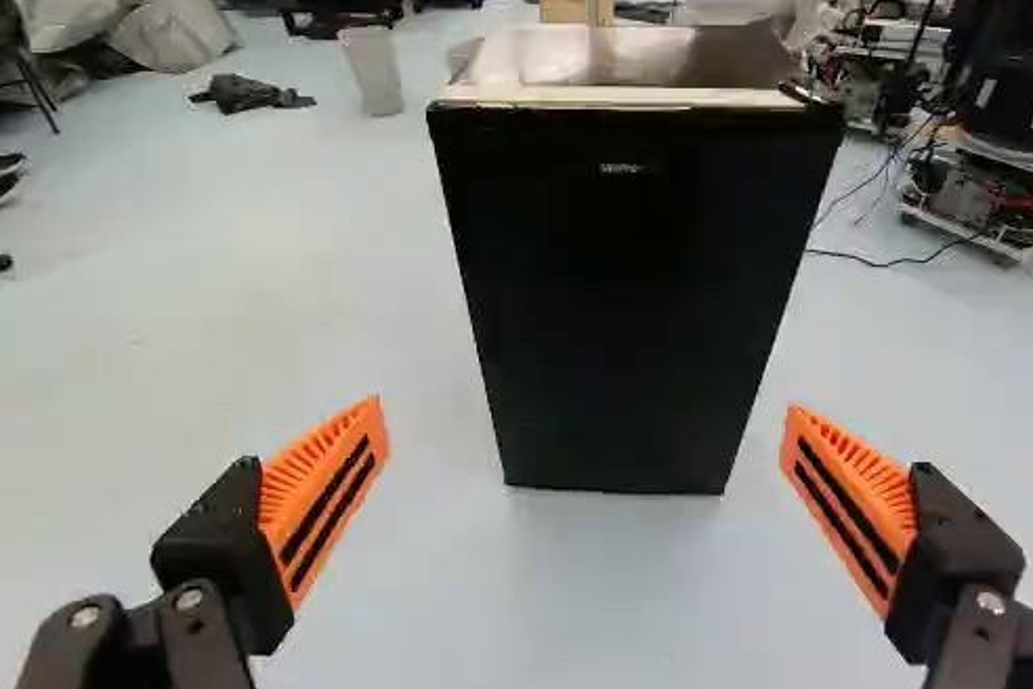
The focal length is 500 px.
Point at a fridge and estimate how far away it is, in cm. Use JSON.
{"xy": [633, 293], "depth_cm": 69.7}
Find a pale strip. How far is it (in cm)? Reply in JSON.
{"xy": [633, 99], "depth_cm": 56.8}
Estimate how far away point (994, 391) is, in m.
1.249
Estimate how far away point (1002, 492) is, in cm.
104.5
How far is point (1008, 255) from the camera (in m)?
1.571
